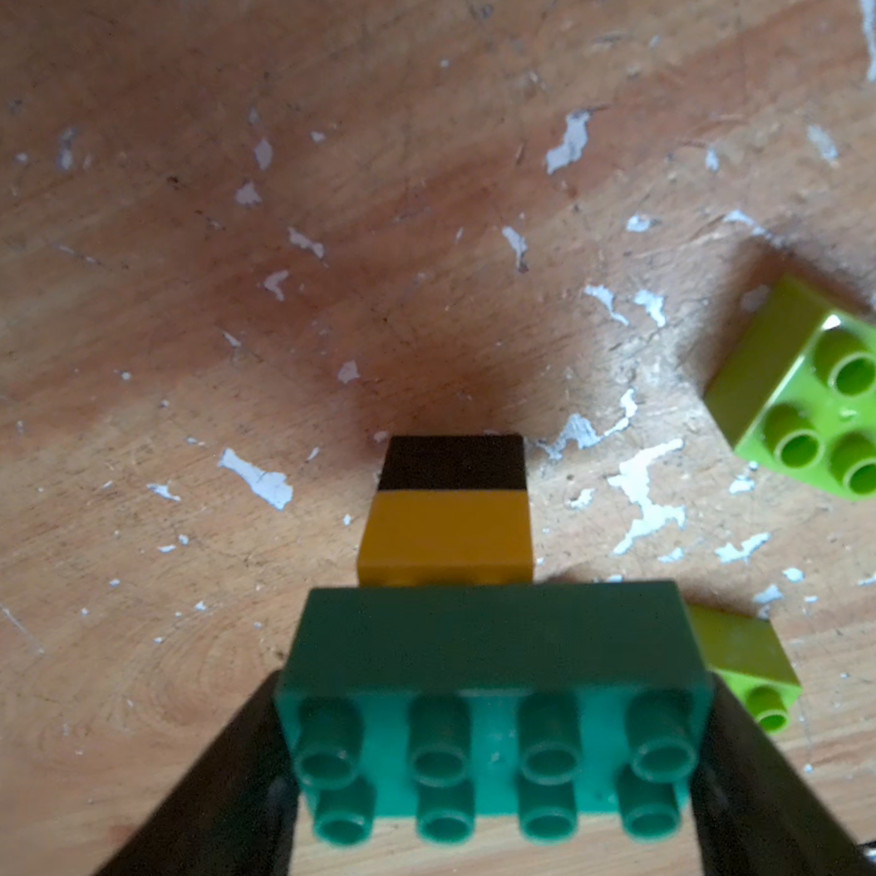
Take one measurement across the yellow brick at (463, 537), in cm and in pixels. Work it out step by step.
Real span: about 3.2 cm
Endpoints: (363, 537), (531, 537)
Span in pixels = 531 - 363 = 168 px
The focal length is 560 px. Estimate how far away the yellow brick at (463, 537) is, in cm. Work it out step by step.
Depth = focal length * real span / span in pixels = 560 * 3.2 / 168 = 10.7 cm
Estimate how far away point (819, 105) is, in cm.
10.1
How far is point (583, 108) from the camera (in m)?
0.101
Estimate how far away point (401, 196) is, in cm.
10.8
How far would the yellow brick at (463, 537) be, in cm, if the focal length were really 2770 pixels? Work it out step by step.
Depth = focal length * real span / span in pixels = 2770 * 3.2 / 168 = 52.8 cm
